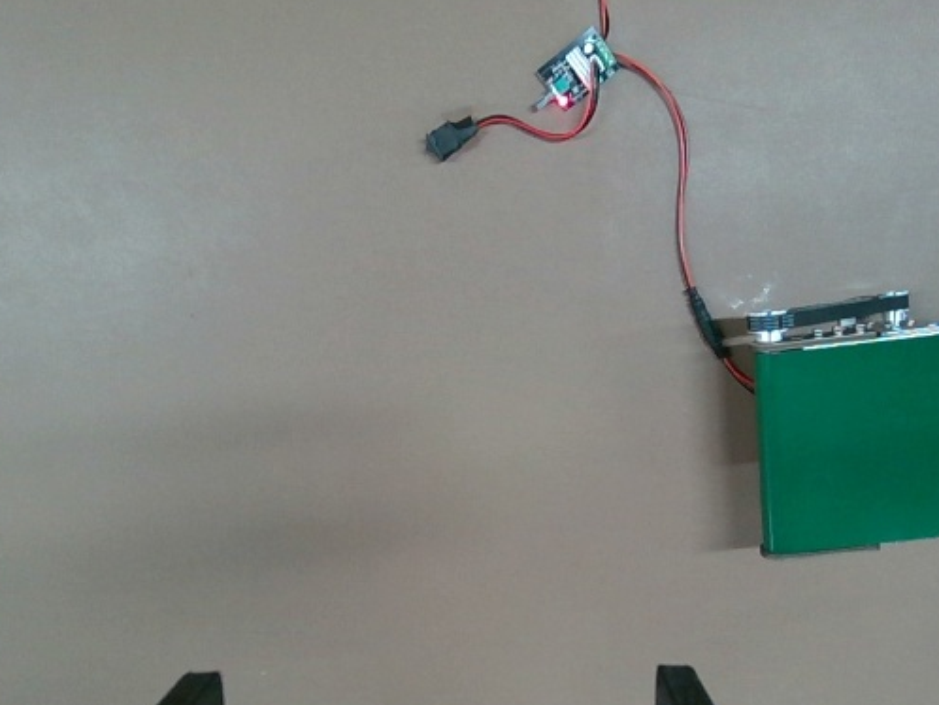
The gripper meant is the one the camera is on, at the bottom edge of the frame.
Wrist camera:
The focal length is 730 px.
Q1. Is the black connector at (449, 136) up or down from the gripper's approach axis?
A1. up

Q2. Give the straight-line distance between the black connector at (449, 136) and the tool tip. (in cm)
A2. 44.7 cm

